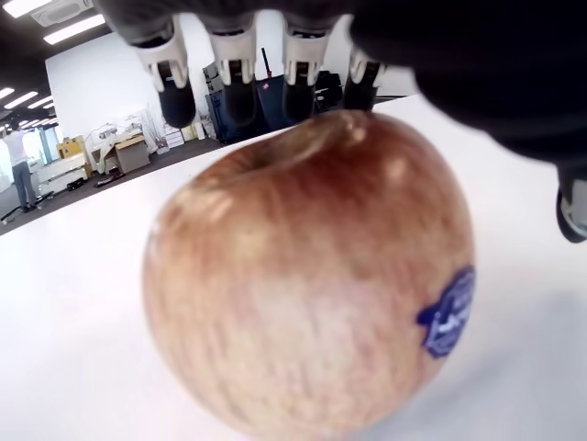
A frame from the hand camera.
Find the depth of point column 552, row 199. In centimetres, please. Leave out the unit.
17.0

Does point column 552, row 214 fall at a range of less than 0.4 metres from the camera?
yes

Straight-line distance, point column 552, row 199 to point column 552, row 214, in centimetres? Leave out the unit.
2.0

